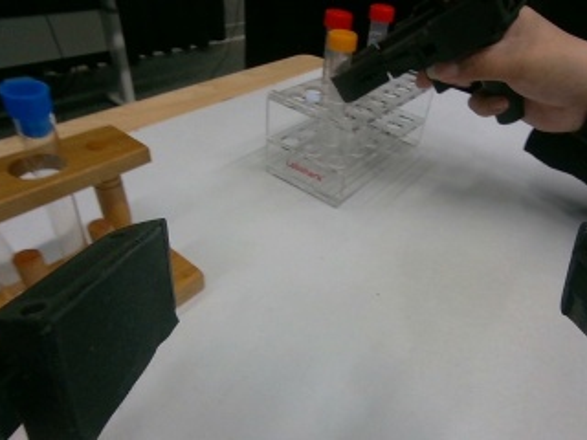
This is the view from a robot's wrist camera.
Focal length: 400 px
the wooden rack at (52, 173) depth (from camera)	0.194 m
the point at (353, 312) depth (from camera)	0.243 m
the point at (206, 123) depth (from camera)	0.426 m
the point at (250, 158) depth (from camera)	0.378 m
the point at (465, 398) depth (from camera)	0.201 m
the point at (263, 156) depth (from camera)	0.381 m
